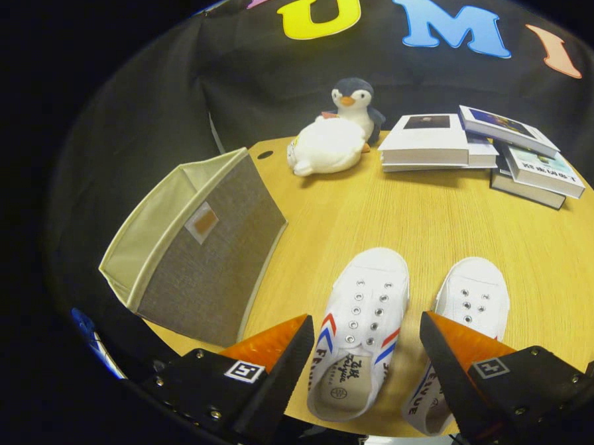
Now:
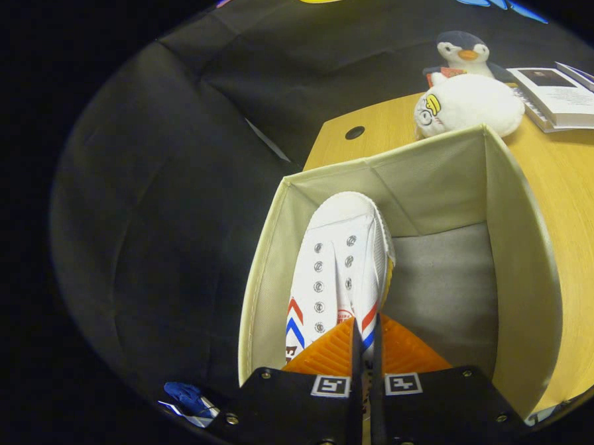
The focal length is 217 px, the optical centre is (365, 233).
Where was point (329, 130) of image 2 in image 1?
[255, 148]
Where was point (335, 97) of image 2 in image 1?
[273, 122]
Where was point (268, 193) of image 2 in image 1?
hidden
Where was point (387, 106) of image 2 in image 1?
hidden
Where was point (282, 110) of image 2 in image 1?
[235, 122]
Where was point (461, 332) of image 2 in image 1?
hidden
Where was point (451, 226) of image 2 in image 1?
hidden
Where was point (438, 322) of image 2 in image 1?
hidden
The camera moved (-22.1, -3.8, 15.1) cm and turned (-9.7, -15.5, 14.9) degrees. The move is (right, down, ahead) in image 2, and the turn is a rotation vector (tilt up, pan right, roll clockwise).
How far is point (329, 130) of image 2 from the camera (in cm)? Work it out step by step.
In image 1: (255, 148)
Lens distortion: too large to triangulate
Depth ≈ 57.4 cm
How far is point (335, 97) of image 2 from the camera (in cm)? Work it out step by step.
In image 1: (273, 122)
Lens distortion: too large to triangulate
Depth ≈ 57.6 cm
